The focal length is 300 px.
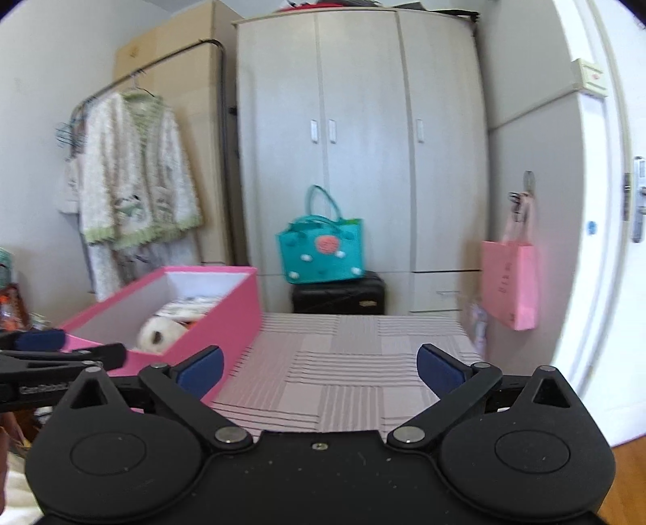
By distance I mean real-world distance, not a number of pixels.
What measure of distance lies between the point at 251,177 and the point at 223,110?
35.6 centimetres

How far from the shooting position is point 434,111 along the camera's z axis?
992mm

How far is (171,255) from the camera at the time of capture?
1267mm

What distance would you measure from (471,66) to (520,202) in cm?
66.5

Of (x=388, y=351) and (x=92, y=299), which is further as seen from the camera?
(x=92, y=299)

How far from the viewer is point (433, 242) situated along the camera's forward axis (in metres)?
1.16

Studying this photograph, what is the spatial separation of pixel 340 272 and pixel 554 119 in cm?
86.4

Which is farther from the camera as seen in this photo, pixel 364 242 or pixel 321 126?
pixel 364 242

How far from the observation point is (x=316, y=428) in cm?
29.0

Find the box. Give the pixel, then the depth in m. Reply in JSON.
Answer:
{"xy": [226, 311], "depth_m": 0.372}

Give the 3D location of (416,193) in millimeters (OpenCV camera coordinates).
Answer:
(382, -338, 1107)

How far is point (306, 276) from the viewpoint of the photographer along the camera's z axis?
1.07 metres

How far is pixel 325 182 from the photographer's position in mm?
1124

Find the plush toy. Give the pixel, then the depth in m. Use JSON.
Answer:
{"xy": [160, 333], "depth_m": 0.330}

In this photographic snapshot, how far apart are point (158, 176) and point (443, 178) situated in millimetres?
1141

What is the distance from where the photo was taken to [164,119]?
1.02 meters

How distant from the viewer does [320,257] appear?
1.04 m

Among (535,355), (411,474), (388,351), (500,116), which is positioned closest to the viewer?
(411,474)

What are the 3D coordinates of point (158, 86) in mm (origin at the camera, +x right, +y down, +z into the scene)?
(-801, -962, 1112)
